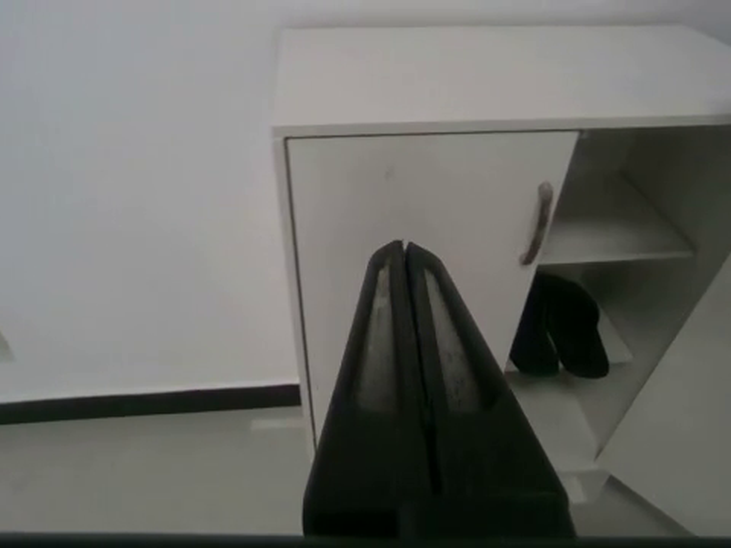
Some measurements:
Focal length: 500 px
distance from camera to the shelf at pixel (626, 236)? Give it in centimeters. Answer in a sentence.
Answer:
The range from the camera to the shelf at pixel (626, 236) is 64.6 centimeters.
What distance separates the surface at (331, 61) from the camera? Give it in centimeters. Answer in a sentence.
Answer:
From the viewpoint of this photo, the surface at (331, 61) is 51.0 centimeters away.
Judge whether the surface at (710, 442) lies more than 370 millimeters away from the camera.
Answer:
yes
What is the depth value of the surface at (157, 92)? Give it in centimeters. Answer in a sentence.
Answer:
The estimated depth of the surface at (157, 92) from the camera is 66.2 centimeters.
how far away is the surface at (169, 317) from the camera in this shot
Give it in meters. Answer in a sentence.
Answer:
Measured from the camera, the surface at (169, 317) is 0.926 meters away.
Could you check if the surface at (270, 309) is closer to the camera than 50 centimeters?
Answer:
no
